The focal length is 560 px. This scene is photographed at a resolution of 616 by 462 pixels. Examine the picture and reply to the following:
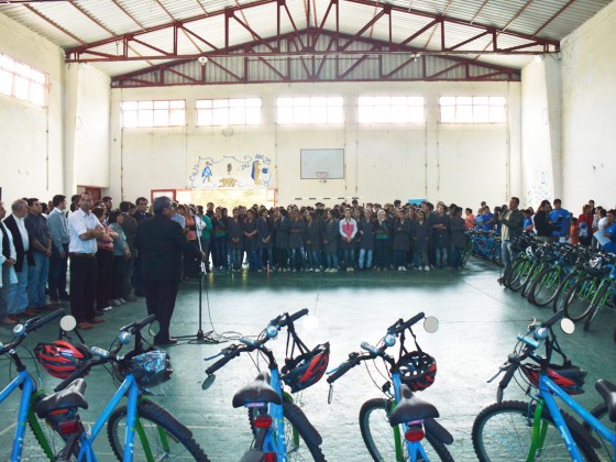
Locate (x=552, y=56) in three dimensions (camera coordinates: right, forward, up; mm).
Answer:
(7969, 17969, 5675)

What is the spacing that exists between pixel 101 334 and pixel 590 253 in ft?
21.7

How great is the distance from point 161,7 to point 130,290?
1087cm

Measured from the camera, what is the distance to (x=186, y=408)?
4.35 meters

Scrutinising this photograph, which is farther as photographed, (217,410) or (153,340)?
(153,340)

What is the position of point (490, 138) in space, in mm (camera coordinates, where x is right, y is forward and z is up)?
(7033, 21362, 3589)

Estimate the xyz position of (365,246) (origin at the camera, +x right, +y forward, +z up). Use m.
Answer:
(1.40, 13.41, -0.39)

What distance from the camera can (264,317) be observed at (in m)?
7.77

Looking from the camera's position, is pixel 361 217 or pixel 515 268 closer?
pixel 515 268

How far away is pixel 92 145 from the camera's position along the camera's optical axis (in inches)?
810

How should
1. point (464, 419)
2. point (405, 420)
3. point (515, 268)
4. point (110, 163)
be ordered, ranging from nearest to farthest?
point (405, 420) → point (464, 419) → point (515, 268) → point (110, 163)

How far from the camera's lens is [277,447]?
8.37ft

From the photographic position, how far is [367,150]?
21.5 m

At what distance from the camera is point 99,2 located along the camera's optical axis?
1538 centimetres

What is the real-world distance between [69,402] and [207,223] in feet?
36.2

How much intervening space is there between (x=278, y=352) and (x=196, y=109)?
17.6 metres

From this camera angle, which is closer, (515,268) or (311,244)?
(515,268)

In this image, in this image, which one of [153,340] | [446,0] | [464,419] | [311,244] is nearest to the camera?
[464,419]

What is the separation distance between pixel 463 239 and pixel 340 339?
26.6 ft

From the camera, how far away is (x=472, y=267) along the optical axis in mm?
13874

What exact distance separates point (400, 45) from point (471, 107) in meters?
4.23

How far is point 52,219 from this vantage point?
844cm

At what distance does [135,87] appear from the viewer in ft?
72.3
